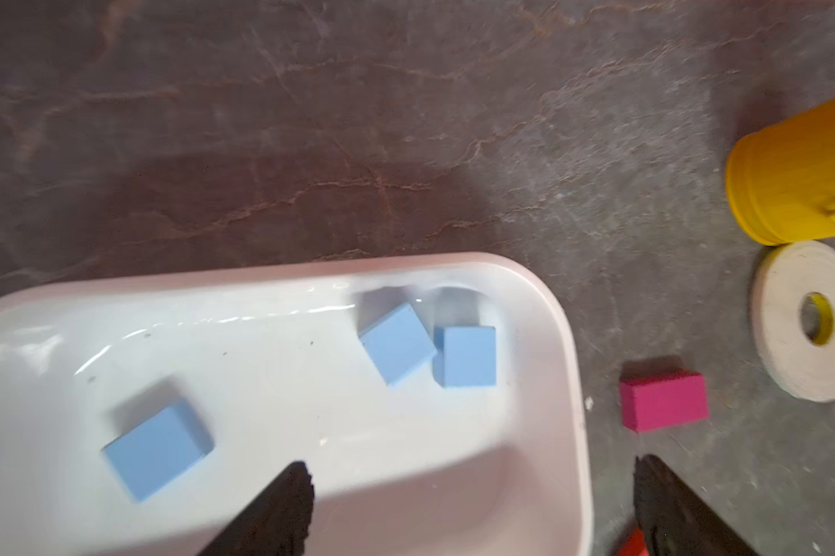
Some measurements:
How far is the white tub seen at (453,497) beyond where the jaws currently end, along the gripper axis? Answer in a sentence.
The axial distance from the jaws to the white tub is 8 cm.
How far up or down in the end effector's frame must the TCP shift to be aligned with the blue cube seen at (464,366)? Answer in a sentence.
In the tool frame, the vertical correction needed to align with the blue cube seen at (464,366) is 5 cm down.
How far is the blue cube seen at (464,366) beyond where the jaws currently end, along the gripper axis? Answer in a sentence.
The axial distance from the jaws to the blue cube seen at (464,366) is 10 cm.
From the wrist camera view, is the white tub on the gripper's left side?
yes
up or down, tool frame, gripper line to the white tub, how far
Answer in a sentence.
The up/down move of the end effector in its own frame that lines it up with the white tub is 13 cm down.
